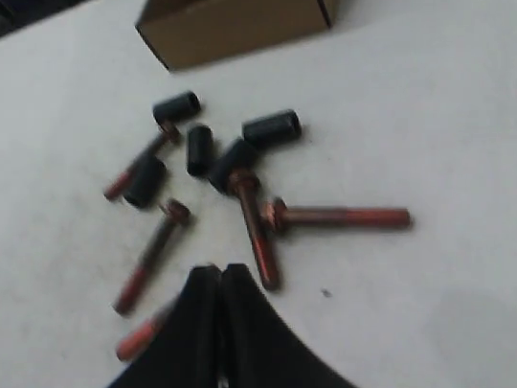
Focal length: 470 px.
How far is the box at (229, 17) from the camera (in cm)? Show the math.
Real span ~ 14.9 cm
Edges: (141, 17), (334, 17)
Apparent span = 334 - 141 = 193 px
Depth = focal length * real span / apparent span = 470 * 14.9 / 193 = 36.3 cm
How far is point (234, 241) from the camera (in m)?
0.266
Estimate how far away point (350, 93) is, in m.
0.289
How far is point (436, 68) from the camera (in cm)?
26.6
